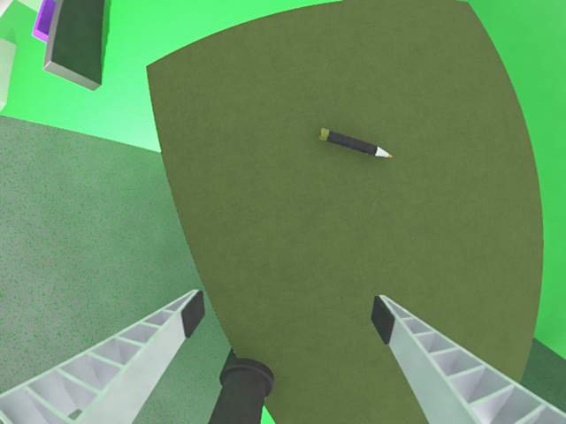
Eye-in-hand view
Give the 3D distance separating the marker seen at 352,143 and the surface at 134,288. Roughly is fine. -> 537 mm
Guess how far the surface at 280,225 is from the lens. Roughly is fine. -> 314 mm
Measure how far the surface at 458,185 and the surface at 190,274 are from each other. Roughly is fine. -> 776 mm
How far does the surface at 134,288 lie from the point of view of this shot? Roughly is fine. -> 472 mm
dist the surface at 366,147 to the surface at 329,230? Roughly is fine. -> 117 mm
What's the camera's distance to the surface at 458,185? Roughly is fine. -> 294 mm
